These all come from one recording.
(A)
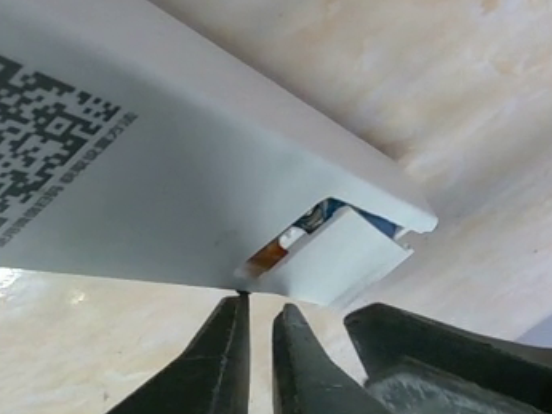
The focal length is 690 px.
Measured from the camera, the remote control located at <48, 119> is 7.0 cm away.
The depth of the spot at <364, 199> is 13.0 cm.
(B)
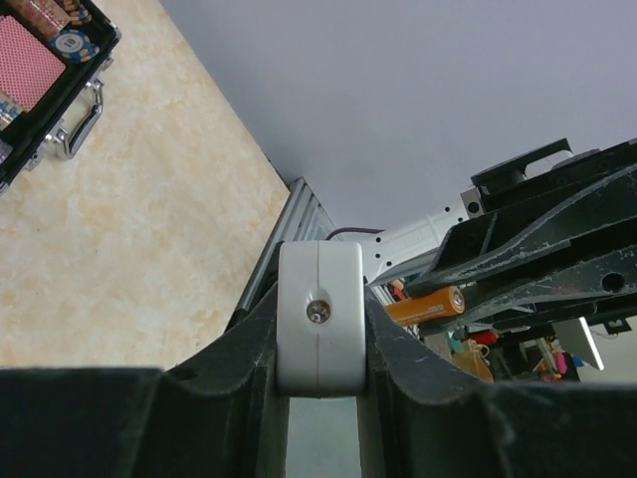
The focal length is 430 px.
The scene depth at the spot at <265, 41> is 76.6 cm.
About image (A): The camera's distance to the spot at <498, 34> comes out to 15.2 cm.
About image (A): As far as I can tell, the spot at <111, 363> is 20.1 cm from the camera.
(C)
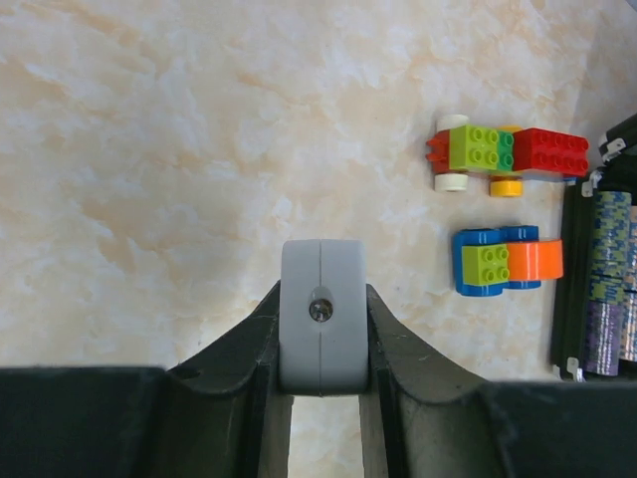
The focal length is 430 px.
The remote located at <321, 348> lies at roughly 9.0 cm from the camera.
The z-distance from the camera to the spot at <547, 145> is 33.1 cm.
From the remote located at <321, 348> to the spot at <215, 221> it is 21.7 cm.
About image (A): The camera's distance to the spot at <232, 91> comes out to 9.2 cm.
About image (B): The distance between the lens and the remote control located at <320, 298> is 9.5 cm.
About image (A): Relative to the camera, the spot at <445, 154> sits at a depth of 19.7 cm.
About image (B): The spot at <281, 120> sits 85.0 cm from the camera.
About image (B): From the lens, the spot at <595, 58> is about 68.2 cm away.
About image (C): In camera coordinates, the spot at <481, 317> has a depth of 39.2 cm.
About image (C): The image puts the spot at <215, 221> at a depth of 29.3 cm.
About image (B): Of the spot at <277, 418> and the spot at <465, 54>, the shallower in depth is the spot at <277, 418>.
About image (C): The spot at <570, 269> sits 41.6 cm from the camera.
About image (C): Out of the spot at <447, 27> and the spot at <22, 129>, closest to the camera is the spot at <22, 129>.
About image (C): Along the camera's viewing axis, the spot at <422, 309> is 36.4 cm out.
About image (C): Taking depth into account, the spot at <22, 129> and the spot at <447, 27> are 33.3 cm apart.
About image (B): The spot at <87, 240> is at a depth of 43.6 cm.
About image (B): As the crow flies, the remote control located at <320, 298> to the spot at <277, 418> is 3.0 cm.
